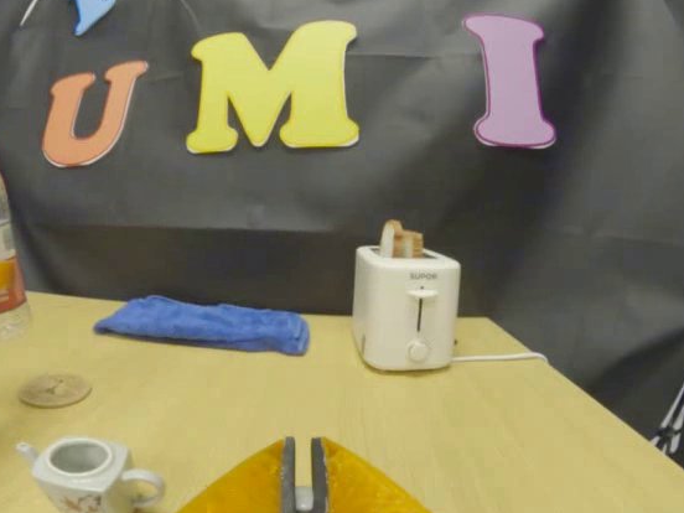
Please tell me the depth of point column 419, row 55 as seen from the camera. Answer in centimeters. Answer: 66.2cm.
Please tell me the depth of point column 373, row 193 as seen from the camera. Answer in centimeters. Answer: 71.0cm.
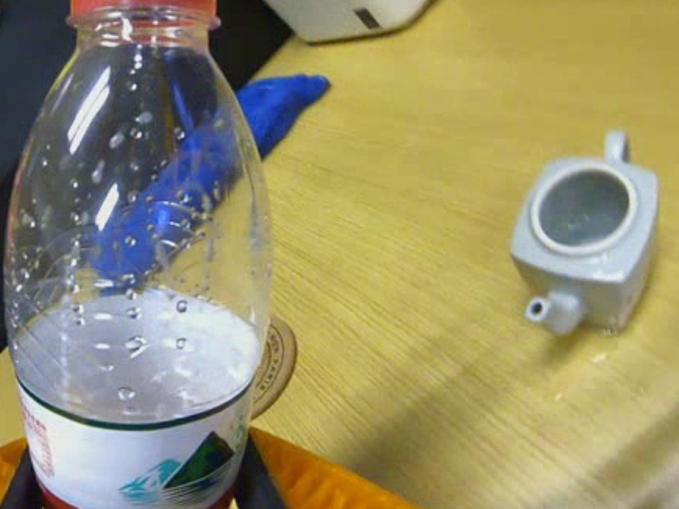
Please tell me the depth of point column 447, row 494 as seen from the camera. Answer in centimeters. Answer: 19.1cm.
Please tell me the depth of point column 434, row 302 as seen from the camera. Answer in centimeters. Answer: 26.8cm.
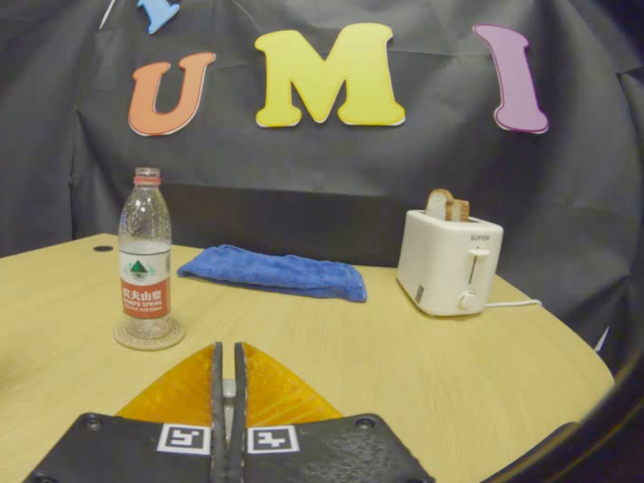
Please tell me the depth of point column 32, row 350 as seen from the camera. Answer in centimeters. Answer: 19.8cm.
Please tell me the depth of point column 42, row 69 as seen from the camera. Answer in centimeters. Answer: 49.9cm.
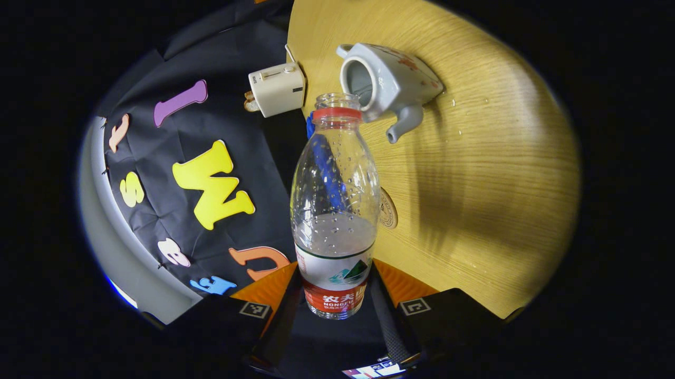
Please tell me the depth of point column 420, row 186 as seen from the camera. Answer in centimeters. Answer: 19.3cm.
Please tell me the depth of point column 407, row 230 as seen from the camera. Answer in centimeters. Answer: 26.5cm.
